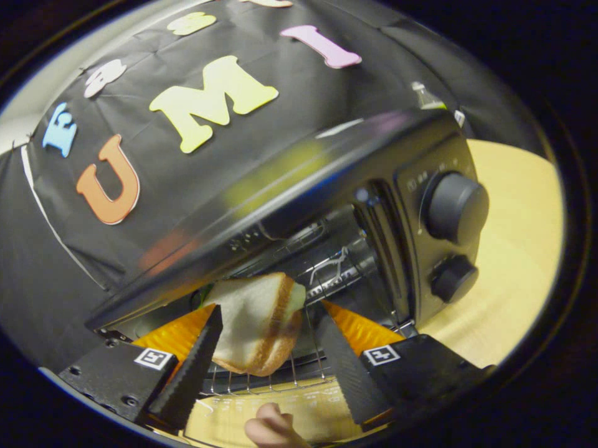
> Please report the distance between the lens and the spot at column 352, row 91. In millimeters, please.
457 mm
> the spot at column 167, row 190 or the spot at column 313, row 285 nearer to camera
The spot at column 313, row 285
> Where along the depth axis is the spot at column 188, row 129, counting from the camera in millimeters?
462 mm
